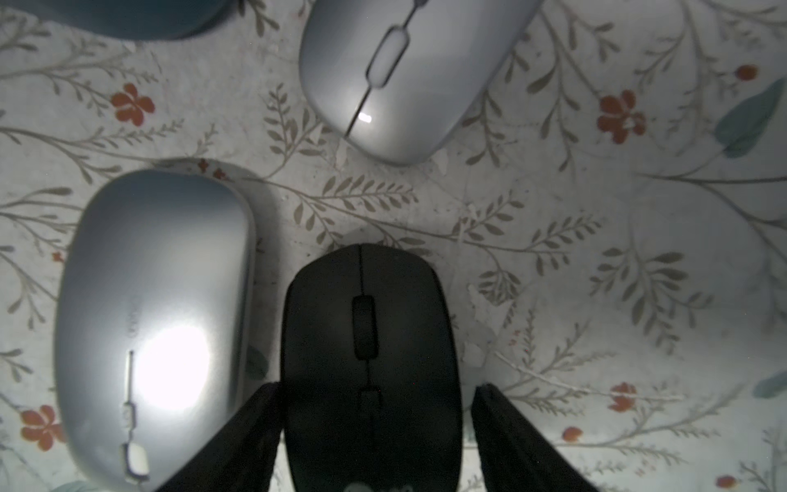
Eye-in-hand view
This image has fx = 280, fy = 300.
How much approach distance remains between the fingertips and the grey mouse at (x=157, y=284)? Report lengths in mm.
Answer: 8 millimetres
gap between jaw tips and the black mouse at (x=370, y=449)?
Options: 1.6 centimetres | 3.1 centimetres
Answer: 1.6 centimetres
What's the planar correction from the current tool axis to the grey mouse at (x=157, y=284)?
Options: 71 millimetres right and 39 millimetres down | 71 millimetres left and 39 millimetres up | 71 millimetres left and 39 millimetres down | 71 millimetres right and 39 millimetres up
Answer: 71 millimetres left and 39 millimetres up
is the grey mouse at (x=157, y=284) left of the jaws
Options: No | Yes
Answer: Yes
